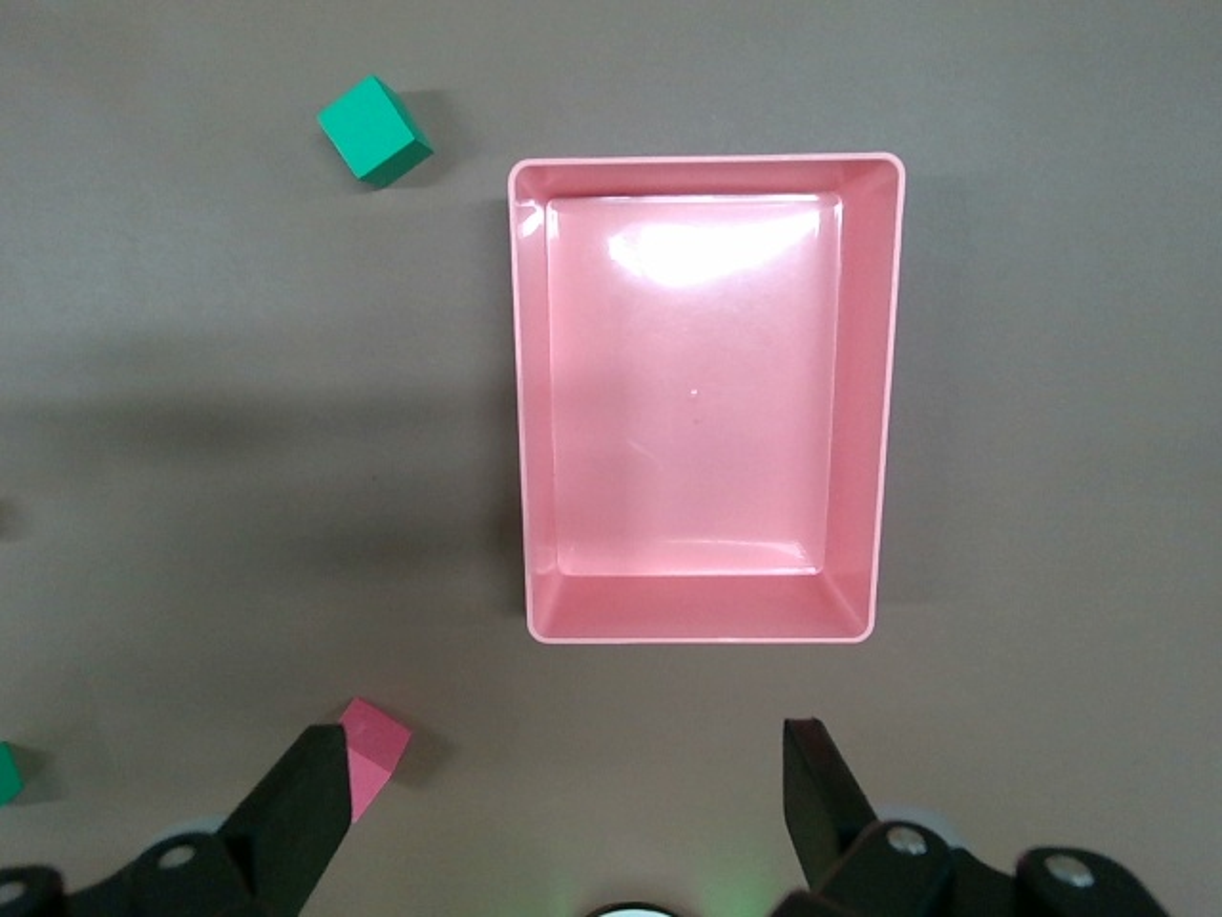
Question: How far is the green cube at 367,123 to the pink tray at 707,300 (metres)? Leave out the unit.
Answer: 0.267

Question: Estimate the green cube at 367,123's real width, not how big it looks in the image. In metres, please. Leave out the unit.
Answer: 0.052

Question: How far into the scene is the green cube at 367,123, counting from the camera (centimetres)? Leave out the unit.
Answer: 49.1

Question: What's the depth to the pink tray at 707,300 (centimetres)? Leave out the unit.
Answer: 55.9

